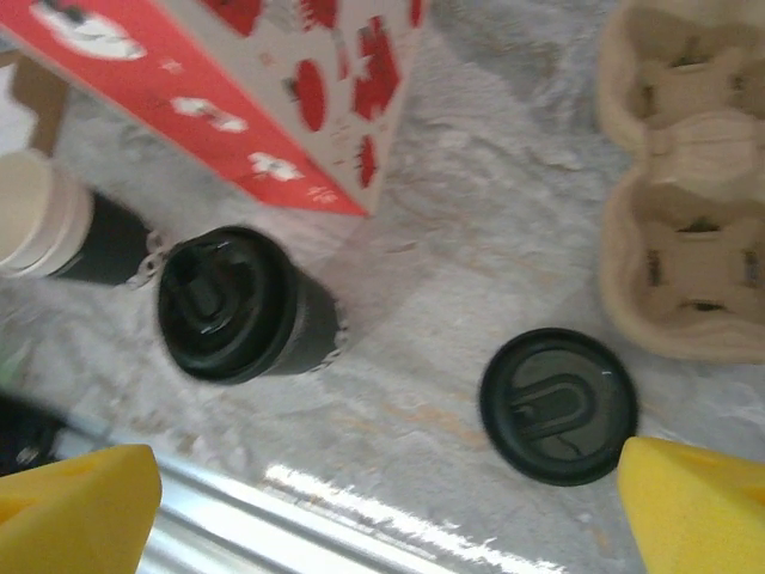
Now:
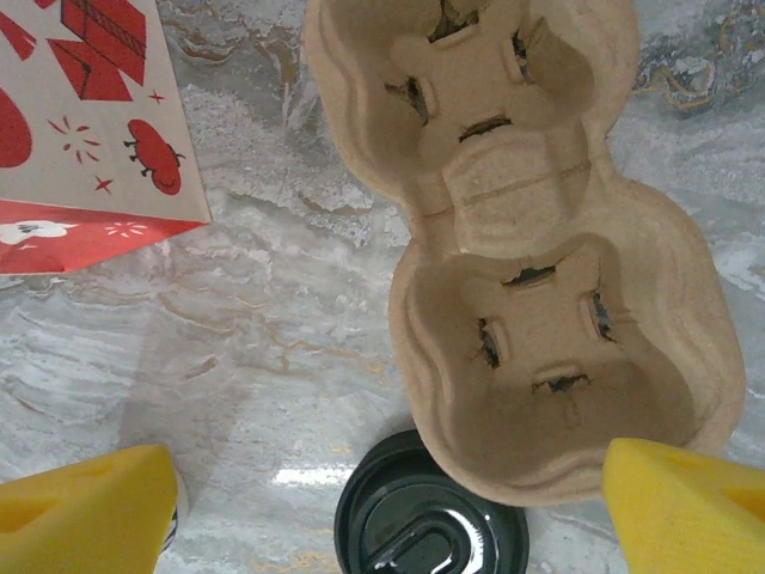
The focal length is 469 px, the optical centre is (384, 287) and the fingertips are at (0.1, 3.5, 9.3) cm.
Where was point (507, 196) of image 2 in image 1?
[719, 145]
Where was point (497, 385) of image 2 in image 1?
[655, 295]
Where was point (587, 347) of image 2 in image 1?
[731, 288]
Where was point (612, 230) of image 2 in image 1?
out of view
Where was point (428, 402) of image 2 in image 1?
[619, 261]
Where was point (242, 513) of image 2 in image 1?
[390, 364]
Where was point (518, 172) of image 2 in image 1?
[731, 132]
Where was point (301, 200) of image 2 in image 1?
[526, 152]
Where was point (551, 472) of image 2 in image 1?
[702, 329]
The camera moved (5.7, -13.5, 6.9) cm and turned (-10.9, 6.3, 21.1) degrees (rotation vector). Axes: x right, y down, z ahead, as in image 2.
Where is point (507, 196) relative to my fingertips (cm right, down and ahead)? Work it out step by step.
In image 1: (719, 145)
Lens distortion: small
With the camera's turn undone = (719, 145) rotated by (10.9, -6.3, -21.1) degrees = (586, -55)
Shift in y = -55 - 196 = -251 px
Pixels from centre = -55 - 287 = -342 px
Depth = (focal length * move down - pixels from centre * move ahead) / shift = (469 * (-13.5) - (-342) * 6.9) / (-251) = (-6331.5 - (-2359.8)) / (-251) = -3971.7 / (-251) = 15.8 cm
Right of the camera = (x - centre x) * depth / focal length = (507 - 384) * 15.8 / 469 = 4.1 cm
Down from the camera = (y - centre y) * depth / focal length = (196 - 287) * 15.8 / 469 = -3.1 cm
Offset = (right, down, depth) - fingertips = (4.1, -3.1, 15.8) - (0.1, 3.5, 9.3) = (4.0, -6.6, 6.5) cm
Would the fingertips close on that exact spot? no
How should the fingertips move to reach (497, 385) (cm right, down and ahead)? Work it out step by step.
In image 1: (655, 295)
Lens distortion: small
With the camera's turn undone = (655, 295) rotated by (10.9, -6.3, -21.1) degrees = (568, 121)
Shift in y = 121 - 385 = -264 px
Pixels from centre = 121 - 287 = -166 px
Depth = (focal length * move down - pixels from centre * move ahead) / shift = (469 * (-13.5) - (-166) * 6.9) / (-264) = (-6331.5 - (-1145.4)) / (-264) = -5186.1 / (-264) = 19.6 cm
Right of the camera = (x - centre x) * depth / focal length = (497 - 384) * 19.6 / 469 = 4.7 cm
Down from the camera = (y - centre y) * depth / focal length = (385 - 287) * 19.6 / 469 = 4.1 cm
Offset = (right, down, depth) - fingertips = (4.7, 4.1, 19.6) - (0.1, 3.5, 9.3) = (4.6, 0.6, 10.3) cm
Would the fingertips close on that exact spot? no
